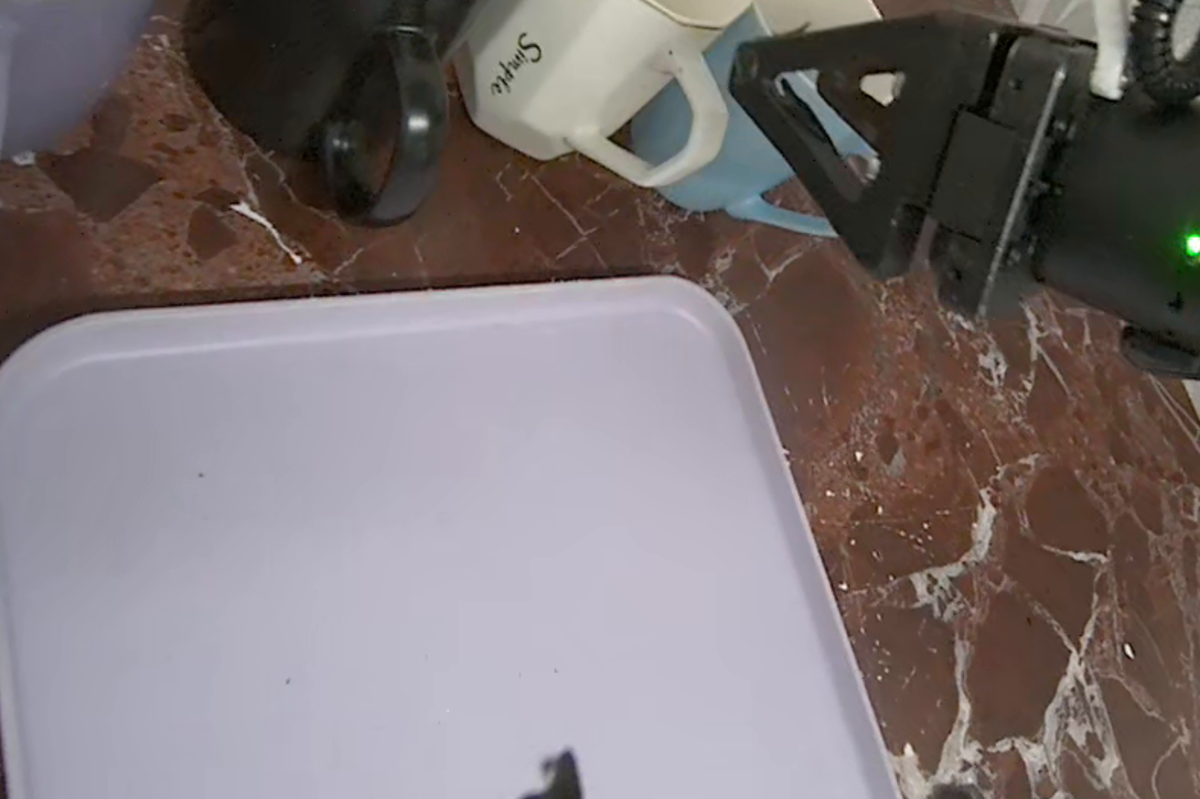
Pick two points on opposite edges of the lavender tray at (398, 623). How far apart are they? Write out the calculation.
True size ≈ 28.0 cm
Edges: (8, 788), (873, 721)
Size in the image = √((873 − 8)² + (788 − 721)²) = 868 px
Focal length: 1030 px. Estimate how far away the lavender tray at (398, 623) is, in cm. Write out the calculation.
Depth = focal length × true size ÷ size in the image = 1030 × 28.0 ÷ 868 = 33.2 cm
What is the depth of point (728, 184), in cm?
44.5
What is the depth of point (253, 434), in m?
0.309
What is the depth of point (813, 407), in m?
0.474
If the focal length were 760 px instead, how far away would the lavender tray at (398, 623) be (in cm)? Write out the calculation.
Depth = focal length × true size ÷ size in the image = 760 × 28.0 ÷ 868 = 24.5 cm
